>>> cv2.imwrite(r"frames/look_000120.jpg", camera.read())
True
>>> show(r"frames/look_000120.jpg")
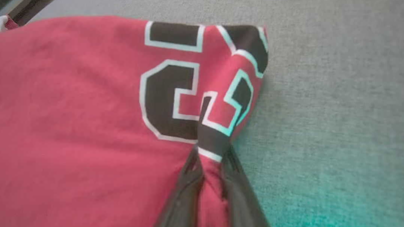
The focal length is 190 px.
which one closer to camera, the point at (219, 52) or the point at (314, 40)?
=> The point at (219, 52) is closest.
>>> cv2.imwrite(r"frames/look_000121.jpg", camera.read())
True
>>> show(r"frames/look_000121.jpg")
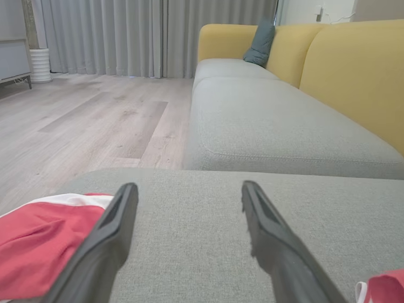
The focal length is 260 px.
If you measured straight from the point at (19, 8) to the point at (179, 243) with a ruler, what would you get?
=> Just about 355.1cm.
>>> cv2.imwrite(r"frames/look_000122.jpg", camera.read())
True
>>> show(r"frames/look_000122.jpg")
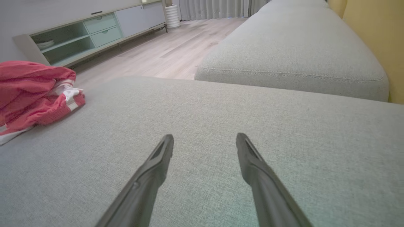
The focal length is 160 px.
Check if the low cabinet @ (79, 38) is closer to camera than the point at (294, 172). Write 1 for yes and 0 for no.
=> 0
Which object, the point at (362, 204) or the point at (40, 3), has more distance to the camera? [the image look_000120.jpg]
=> The point at (40, 3) lies farther out.
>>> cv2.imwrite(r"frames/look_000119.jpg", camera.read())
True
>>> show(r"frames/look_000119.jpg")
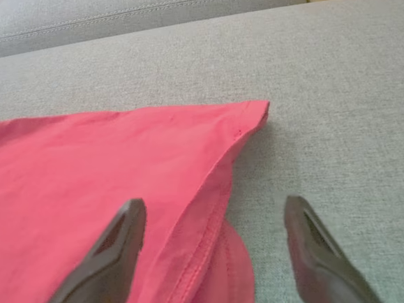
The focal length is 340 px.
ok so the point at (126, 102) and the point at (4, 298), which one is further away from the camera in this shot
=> The point at (126, 102), it's more distant.
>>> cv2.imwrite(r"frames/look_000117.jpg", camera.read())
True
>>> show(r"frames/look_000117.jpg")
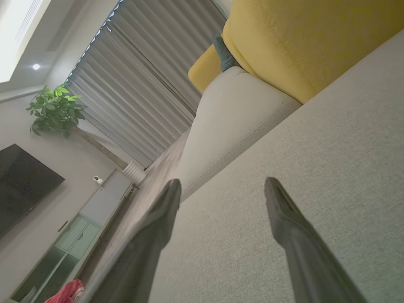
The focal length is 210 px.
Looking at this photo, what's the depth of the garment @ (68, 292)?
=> Depth: 52.0cm.
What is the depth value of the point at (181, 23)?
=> I'd estimate 343.2cm.
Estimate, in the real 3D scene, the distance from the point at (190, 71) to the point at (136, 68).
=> They're about 132.4cm apart.
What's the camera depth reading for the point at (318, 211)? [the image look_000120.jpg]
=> Maybe 7.4cm.
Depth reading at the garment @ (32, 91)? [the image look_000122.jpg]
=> The garment @ (32, 91) sits about 30.3cm away.
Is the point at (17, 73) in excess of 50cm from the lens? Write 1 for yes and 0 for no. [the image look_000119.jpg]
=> 0
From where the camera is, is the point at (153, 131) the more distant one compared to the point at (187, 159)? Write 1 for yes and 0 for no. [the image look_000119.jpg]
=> 1
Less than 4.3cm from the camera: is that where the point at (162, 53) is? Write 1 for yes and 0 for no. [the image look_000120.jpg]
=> 0
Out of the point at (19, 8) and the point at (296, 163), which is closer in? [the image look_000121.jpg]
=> It looks like the point at (296, 163) is nearer.
